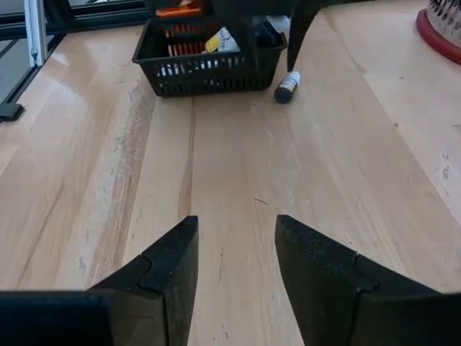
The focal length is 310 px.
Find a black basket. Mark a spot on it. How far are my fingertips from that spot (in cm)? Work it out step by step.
Where the fingertips would meet: at (236, 228), depth ≈ 10.9 cm
Black basket: at (186, 72), depth ≈ 32.4 cm
Forward = object depth − fingertip depth = 32.4 − 10.9 = 21.5 cm
Right of the fingertips ≈ -3.0 cm
Down from the fingertips ≈ -12.5 cm
Distance = √(forward² + right² + down²) = √(21.5² + (-3.0)² + (-12.5)²) = 25.0 cm
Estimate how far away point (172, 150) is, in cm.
30.2
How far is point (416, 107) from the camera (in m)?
0.306
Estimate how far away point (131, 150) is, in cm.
30.9
